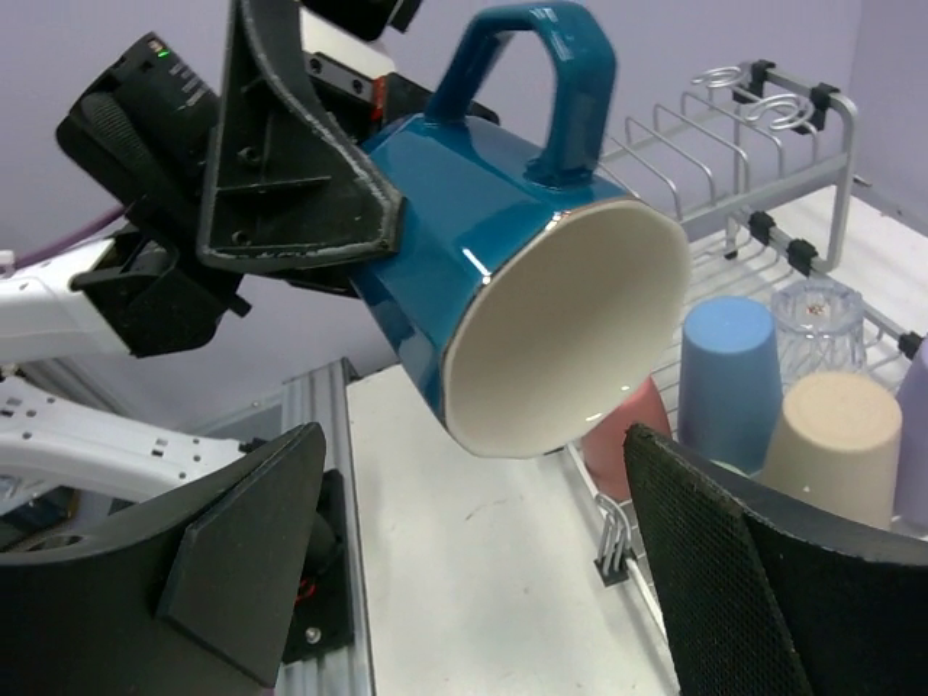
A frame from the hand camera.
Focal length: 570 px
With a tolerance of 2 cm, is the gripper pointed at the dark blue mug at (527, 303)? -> No
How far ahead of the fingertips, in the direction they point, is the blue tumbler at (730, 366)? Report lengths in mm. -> Roughly 163 mm
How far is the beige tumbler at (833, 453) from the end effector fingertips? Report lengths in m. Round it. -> Roughly 0.26 m
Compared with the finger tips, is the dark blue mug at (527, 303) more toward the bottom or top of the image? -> Top
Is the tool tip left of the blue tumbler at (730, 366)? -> Yes
